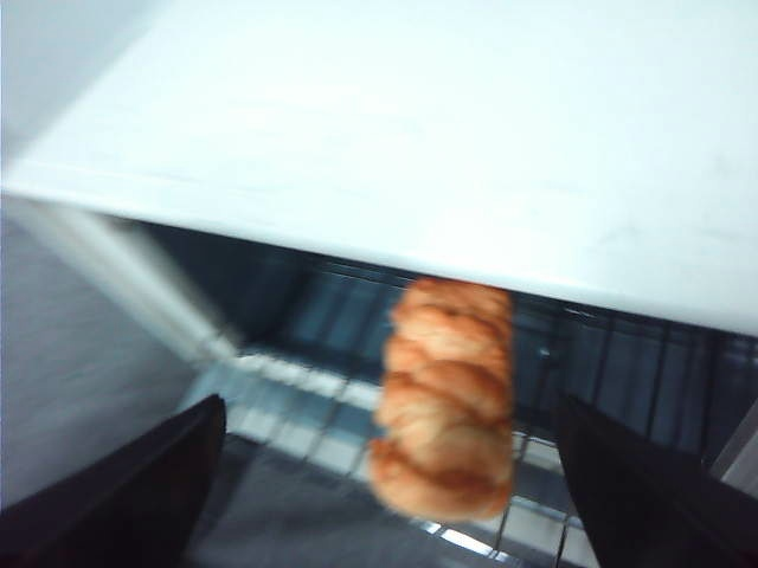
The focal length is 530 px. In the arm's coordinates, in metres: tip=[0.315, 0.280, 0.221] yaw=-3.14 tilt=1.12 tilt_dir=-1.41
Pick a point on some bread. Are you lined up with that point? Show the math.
Bread: pixel (441, 466)
Where the gripper would land if it went straight down: (468, 527)
Error right in the image ≈ -0.006 m
Error up in the image ≈ 0.018 m
Image right, in the arm's axes = (cos(yaw), sin(yaw)) = (cos(-3.14), sin(-3.14)) = (-1.000, -0.002)
Image up, in the arm's axes = (-sin(yaw), cos(yaw)) = (0.002, -1.000)
Move = error right × image right + error up × image up = -0.006 × (-1.000, -0.002) + 0.018 × (0.002, -1.000) = (0.006, -0.018) m
Target = tip + move = (0.315, 0.280) + (0.006, -0.018) = (0.321, 0.262) m
Length of the move = √(0.006² + (-0.018)²) = 0.019 m
Lined up (within 0.02 m)? 0.019 < 0.02, so yes
